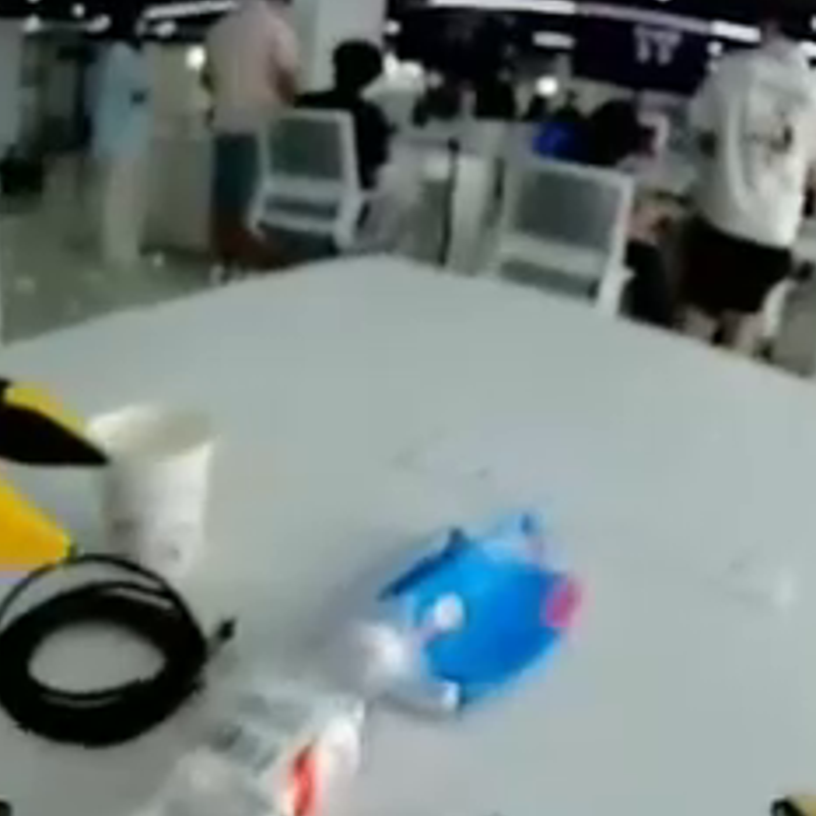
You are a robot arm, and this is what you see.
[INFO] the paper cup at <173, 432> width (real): 0.055 metres
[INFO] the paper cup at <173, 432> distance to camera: 0.409 metres
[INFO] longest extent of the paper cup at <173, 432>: 0.092 metres
